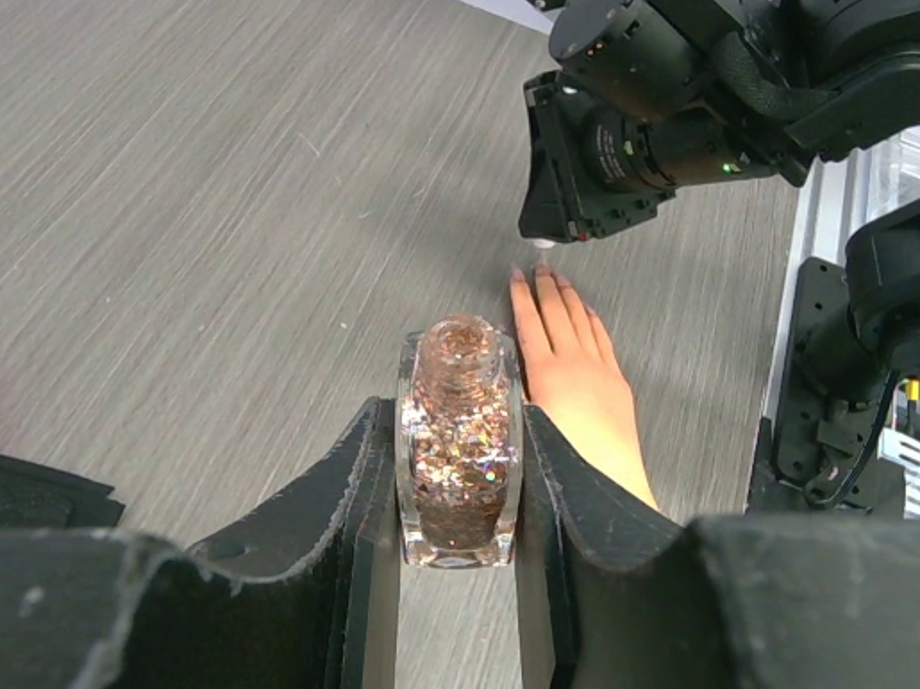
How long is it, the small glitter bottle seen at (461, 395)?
4.4 cm.
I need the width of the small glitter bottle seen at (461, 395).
2.0 cm.
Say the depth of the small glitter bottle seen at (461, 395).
11.2 cm.
